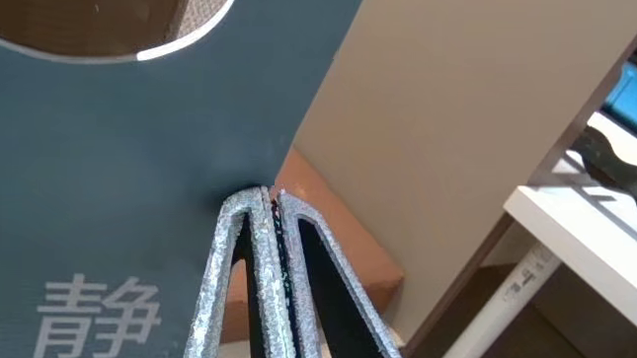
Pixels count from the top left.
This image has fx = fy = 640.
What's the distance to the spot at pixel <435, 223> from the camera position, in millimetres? Maybe 942 mm.
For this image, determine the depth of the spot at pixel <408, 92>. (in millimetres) Estimated at 979 mm.
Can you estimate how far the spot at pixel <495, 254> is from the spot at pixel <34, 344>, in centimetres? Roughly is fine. They're about 85 cm apart.
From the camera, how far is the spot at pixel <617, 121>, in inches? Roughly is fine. Around 48 in.
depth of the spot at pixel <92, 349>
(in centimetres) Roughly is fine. The camera is 13 cm from the spot at pixel <92, 349>.
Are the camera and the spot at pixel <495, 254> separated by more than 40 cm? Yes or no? Yes
